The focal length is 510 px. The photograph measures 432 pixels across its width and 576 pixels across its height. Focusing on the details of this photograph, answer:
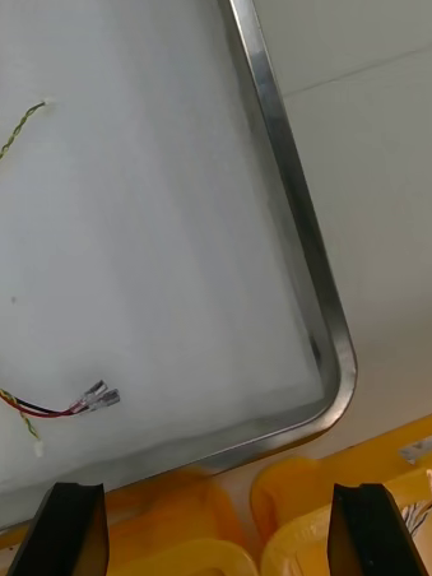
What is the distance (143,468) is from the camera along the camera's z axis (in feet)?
0.908

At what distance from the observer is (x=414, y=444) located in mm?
290

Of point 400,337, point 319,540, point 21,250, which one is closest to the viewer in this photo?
point 319,540

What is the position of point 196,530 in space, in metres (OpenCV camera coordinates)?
(-0.009, 0.119, 0.255)

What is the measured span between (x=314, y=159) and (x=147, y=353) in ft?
0.475

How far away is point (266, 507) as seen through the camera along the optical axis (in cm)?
30.5

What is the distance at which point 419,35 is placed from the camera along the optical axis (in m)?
0.277

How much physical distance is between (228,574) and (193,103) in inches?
9.28

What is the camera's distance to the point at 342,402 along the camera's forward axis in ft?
0.889

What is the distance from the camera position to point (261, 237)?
11.08 inches

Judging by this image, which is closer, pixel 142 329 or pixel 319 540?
pixel 319 540

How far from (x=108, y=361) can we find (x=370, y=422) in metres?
0.163

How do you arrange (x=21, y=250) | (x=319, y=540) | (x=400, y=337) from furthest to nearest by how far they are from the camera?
(x=400, y=337)
(x=21, y=250)
(x=319, y=540)

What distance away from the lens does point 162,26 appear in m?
0.258

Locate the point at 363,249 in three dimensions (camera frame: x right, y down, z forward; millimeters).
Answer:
(87, -23, 295)

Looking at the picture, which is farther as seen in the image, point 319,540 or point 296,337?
point 296,337

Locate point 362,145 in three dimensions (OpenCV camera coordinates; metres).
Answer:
(0.085, -0.082, 0.285)

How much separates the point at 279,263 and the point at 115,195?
98 mm

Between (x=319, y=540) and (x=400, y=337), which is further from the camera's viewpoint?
(x=400, y=337)

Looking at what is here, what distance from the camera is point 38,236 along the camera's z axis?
270mm

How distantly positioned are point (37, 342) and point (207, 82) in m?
0.169

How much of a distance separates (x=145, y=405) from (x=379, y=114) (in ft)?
0.701

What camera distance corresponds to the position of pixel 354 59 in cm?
27.6
